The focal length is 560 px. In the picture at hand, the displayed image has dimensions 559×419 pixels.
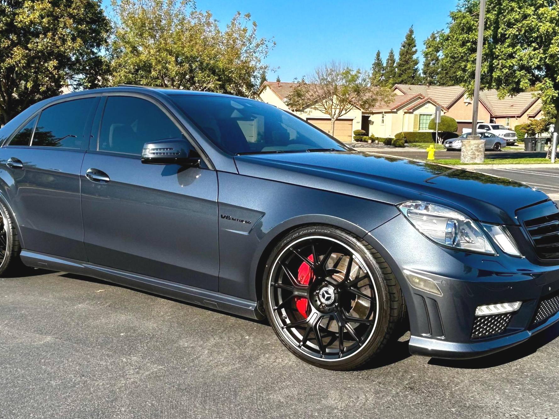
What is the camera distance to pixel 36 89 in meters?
27.6

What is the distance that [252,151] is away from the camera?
12.6 ft

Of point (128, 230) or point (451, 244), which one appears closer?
point (451, 244)

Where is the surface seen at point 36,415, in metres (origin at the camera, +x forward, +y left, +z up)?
(2.67, 1.17, -0.99)

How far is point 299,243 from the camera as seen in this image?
3.21 m

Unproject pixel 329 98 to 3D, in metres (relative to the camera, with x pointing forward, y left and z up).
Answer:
(47.26, -4.18, 9.28)

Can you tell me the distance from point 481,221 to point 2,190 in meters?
3.89

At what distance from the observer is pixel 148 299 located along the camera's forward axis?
14.9 ft

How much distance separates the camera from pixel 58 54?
87.1 feet

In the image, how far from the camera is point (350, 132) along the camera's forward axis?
5476cm

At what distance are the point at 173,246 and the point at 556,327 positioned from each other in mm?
2705

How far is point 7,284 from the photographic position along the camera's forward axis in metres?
4.94

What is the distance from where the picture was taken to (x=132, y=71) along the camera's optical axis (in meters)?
30.0

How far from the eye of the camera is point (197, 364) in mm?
3286

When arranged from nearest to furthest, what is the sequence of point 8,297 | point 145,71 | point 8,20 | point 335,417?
point 335,417 < point 8,297 < point 8,20 < point 145,71

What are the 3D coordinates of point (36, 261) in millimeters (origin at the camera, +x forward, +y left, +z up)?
(4623, 2021, -433)

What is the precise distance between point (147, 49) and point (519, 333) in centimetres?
3061

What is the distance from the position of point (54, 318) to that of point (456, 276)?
2.84 metres

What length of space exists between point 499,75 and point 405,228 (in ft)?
81.7

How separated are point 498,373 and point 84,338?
256 cm

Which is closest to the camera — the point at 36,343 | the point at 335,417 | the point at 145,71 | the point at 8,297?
the point at 335,417

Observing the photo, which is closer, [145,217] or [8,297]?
[145,217]
